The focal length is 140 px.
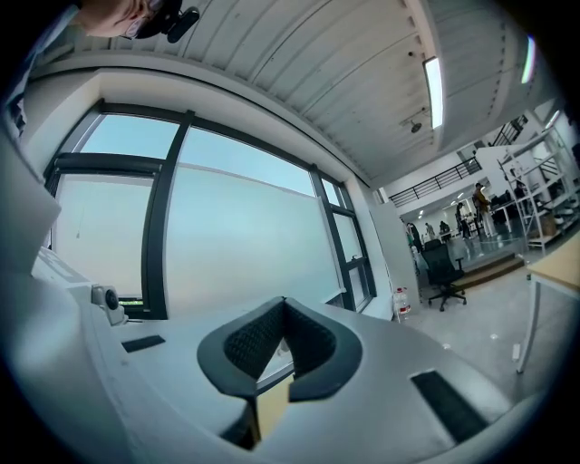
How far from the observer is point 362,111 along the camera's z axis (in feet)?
4.414

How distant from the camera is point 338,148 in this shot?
1913mm

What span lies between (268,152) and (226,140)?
20.24 inches

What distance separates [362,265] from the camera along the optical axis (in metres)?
2.112

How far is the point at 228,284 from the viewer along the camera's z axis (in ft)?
2.578

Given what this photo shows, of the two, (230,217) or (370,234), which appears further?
(370,234)

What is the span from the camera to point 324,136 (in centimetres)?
166.0

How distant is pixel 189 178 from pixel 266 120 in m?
0.962

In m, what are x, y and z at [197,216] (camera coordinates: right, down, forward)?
(-0.582, -0.095, 0.793)

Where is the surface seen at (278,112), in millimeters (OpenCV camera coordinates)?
(-90, -1255, 1190)

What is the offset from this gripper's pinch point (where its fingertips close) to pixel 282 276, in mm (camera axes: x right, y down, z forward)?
(-32, 313, 949)

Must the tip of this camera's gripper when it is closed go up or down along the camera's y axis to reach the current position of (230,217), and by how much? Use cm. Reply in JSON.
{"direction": "up", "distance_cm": 14.6}

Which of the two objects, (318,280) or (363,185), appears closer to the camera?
(318,280)

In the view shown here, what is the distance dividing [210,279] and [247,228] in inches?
17.45

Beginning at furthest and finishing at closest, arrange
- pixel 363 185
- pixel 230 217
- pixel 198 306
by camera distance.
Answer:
pixel 363 185
pixel 230 217
pixel 198 306

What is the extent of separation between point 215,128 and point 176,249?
1183 mm

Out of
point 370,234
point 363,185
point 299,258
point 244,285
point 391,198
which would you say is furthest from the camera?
point 391,198

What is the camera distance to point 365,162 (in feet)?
7.988

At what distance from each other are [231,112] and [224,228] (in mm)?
1113

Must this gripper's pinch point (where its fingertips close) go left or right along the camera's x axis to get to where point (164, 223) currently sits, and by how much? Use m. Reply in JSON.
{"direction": "left", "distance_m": 0.623}

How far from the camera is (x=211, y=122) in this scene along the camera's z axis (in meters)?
1.033

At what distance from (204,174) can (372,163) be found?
9.978 feet

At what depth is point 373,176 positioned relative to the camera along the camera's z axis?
2.923 metres

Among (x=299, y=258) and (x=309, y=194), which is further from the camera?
(x=309, y=194)

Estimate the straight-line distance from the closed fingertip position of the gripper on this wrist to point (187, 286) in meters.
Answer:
0.797

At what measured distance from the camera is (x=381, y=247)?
6.384 ft

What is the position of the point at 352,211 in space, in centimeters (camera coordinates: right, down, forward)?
(118.9, -34.8, 232.4)
